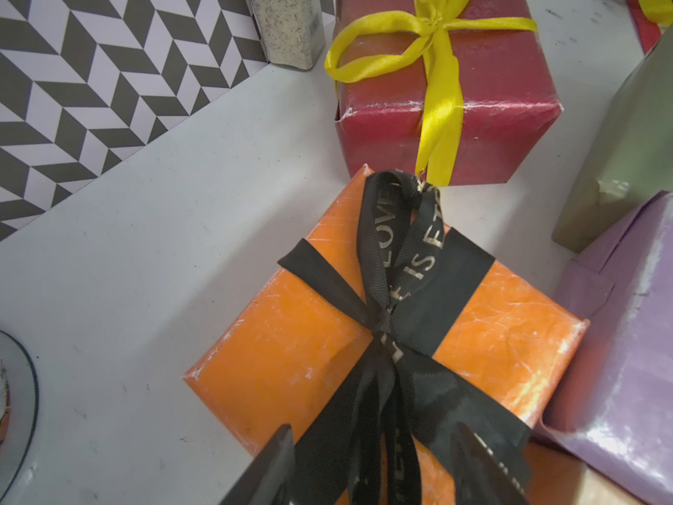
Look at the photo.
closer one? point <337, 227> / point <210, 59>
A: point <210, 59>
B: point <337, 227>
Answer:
B
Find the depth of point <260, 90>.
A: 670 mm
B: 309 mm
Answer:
B
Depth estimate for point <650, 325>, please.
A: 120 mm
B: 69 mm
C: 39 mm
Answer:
A
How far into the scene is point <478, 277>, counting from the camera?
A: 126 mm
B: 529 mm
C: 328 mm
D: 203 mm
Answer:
A
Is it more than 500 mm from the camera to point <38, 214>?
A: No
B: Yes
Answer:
A
